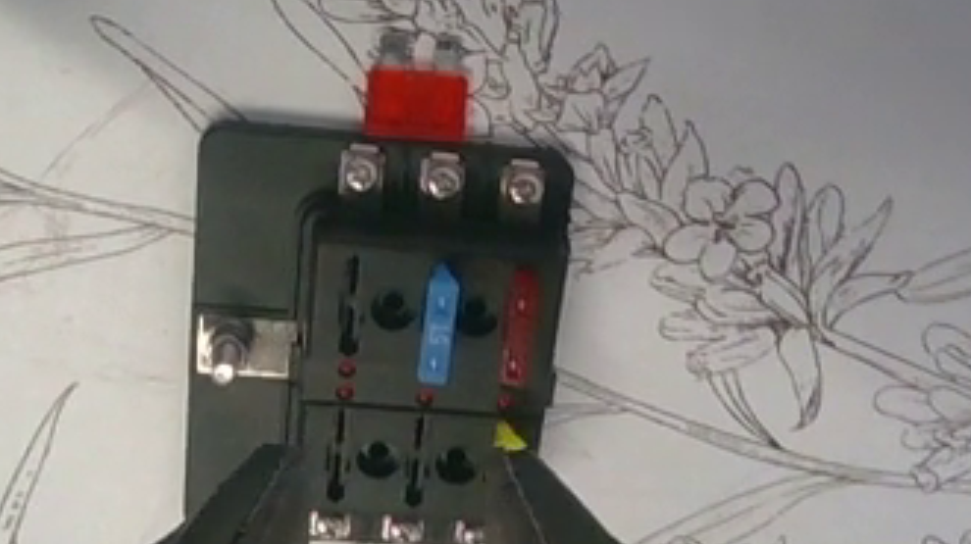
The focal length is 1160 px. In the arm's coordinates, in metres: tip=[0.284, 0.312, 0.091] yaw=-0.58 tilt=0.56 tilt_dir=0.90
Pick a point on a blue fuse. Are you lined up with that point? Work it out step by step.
Blue fuse: pixel (445, 292)
Where the gripper would land: (361, 322)
Error right in the picture ≈ 0.014 m
Error up in the picture ≈ 0.008 m
Picture right, in the arm's axes = (cos(yaw), sin(yaw)) = (cos(-0.58), sin(-0.58)) = (0.836, -0.548)
Picture up, in the arm's axes = (-sin(yaw), cos(yaw)) = (0.548, 0.836)
Move = error right × picture right + error up × picture up = 0.014 × (0.836, -0.548) + 0.008 × (0.548, 0.836) = (0.016, -0.001) m
Goal = tip + move = (0.284, 0.312) + (0.016, -0.001) = (0.300, 0.311) m
Length of the move = √(0.016² + (-0.001)²) = 0.016 m
Lined up (within 0.02 m)? 0.016 < 0.02, so yes
